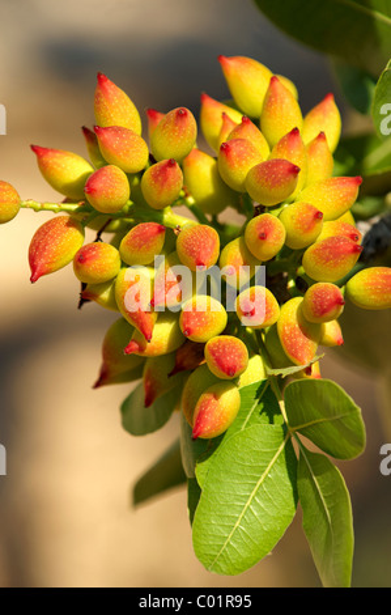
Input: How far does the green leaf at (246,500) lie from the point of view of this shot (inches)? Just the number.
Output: 11.9
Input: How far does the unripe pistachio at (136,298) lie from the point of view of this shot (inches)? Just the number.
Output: 11.6
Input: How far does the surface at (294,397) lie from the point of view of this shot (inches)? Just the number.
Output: 12.1
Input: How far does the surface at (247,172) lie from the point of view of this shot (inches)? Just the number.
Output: 12.1
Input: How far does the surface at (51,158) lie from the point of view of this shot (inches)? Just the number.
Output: 12.2
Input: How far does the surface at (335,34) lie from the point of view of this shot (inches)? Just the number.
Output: 14.4
